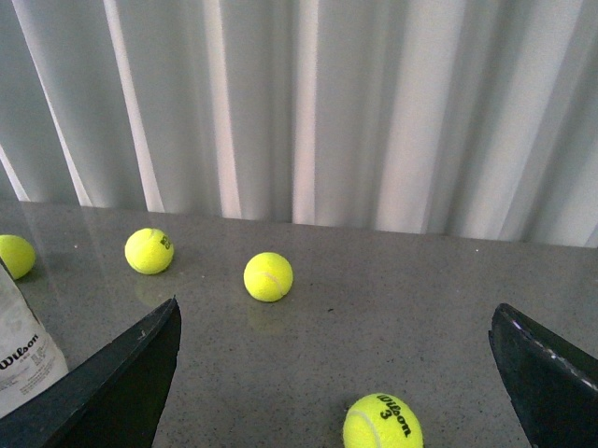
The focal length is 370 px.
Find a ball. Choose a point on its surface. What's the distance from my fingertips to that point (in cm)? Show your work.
Where the fingertips would meet: at (328, 312), depth ≈ 10.0 cm
Ball: at (383, 422), depth ≈ 30.0 cm
Ahead = object depth − fingertip depth = 30.0 − 10.0 = 20.0 cm
Right of the fingertips ≈ 6.0 cm
Down from the fingertips ≈ 13.5 cm
Distance = √(ahead² + right² + down²) = √(20.0² + 6.0² + 13.5²) = 24.9 cm
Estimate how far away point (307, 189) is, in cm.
68.6
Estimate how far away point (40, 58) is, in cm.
58.4
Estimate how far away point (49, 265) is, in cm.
58.6
